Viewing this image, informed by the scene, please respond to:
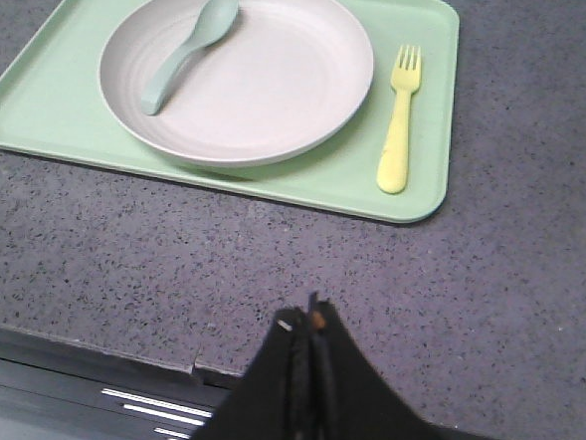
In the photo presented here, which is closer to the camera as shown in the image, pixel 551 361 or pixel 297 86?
pixel 551 361

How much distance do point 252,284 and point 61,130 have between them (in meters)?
0.21

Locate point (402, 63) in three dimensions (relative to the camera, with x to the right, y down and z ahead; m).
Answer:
(0.098, -0.140, 0.436)

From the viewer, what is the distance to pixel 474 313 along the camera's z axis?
0.32 m

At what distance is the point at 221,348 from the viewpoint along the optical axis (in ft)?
1.01

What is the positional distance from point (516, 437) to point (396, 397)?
25.0 cm

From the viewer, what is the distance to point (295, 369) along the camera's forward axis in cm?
8.6

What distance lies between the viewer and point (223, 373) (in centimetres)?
30.1

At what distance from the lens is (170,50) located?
17.16 inches

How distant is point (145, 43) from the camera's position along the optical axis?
0.43 m

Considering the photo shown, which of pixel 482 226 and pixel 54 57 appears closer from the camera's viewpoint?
pixel 482 226

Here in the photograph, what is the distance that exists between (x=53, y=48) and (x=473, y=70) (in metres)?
0.38

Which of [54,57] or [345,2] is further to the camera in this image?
[345,2]

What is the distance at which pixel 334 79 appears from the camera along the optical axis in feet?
1.38

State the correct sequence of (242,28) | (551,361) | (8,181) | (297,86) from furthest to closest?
(242,28) > (297,86) > (8,181) > (551,361)

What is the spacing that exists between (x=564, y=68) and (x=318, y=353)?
44.7 cm

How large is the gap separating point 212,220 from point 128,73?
0.16 m

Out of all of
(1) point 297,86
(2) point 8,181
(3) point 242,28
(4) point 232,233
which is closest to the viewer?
(4) point 232,233

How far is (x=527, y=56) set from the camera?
0.44m

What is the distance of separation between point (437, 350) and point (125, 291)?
204 mm

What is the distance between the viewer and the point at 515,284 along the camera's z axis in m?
0.33

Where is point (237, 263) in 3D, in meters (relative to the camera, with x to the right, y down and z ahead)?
(-0.038, 0.030, 0.337)

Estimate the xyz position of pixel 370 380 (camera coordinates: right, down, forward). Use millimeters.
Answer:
(13, 26, 81)
